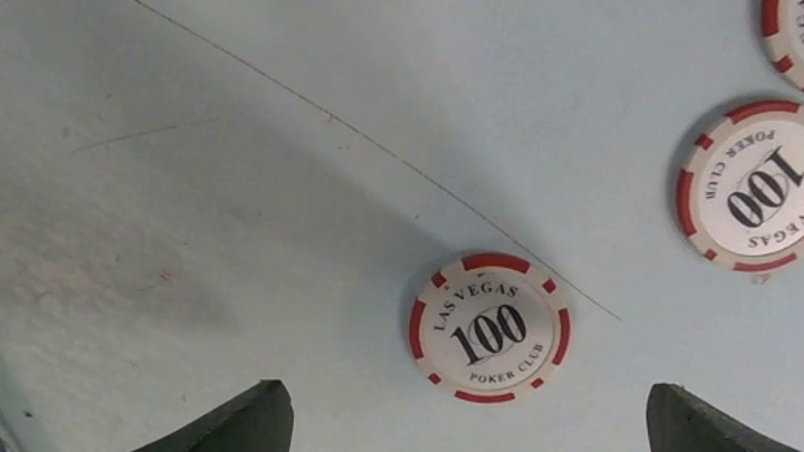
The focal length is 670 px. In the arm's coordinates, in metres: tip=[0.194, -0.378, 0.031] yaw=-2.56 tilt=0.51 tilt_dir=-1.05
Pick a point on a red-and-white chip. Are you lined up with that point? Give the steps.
Red-and-white chip: pixel (489, 316)
Going straight down, the gripper lands at: (460, 353)
Gap right in the image ≈ 0.008 m
Gap up in the image ≈ 0.010 m
Image right, in the arm's axes = (cos(yaw), sin(yaw)) = (cos(-2.56), sin(-2.56)) = (-0.836, -0.549)
Image up, in the arm's axes = (-sin(yaw), cos(yaw)) = (0.549, -0.836)
Move = gap right · image right + gap up · image up = 0.008 · (-0.836, -0.549) + 0.010 · (0.549, -0.836) = (-0.001, -0.013) m
Goal = tip + move = (0.194, -0.378) + (-0.001, -0.013) = (0.193, -0.391) m
Length of the move = √((-0.001)² + (-0.013)²) = 0.013 m
Lined up (within 0.02 m)? 0.013 < 0.02, so yes
